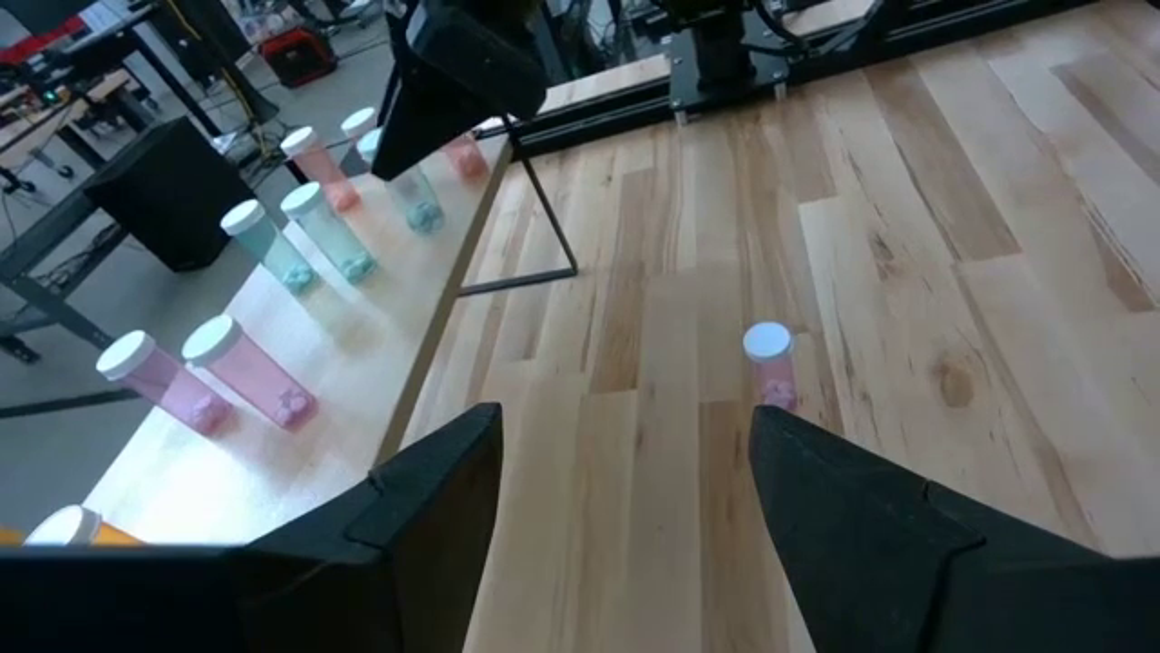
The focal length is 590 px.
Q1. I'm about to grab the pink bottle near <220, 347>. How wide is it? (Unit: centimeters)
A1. 2.3

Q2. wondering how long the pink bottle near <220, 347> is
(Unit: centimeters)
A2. 6.8

